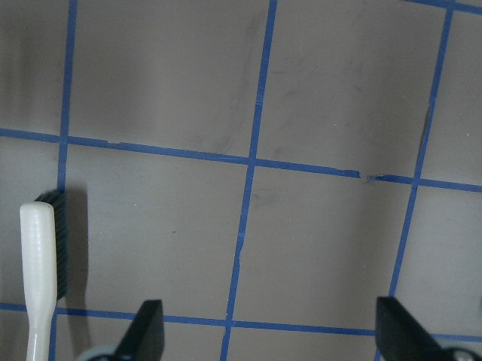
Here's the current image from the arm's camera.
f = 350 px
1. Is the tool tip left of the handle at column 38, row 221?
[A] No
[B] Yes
[A]
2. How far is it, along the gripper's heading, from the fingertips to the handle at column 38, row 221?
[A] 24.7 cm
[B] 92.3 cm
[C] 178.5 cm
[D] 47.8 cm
[A]
